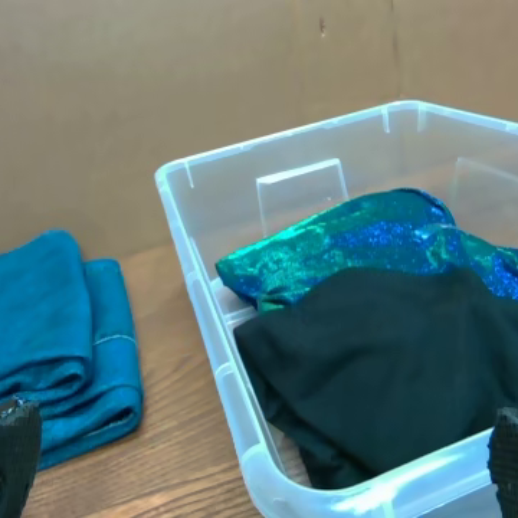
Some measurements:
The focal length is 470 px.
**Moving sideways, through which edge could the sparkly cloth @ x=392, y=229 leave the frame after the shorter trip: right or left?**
Right

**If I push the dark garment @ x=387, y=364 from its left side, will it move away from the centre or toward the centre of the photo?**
Away from the centre

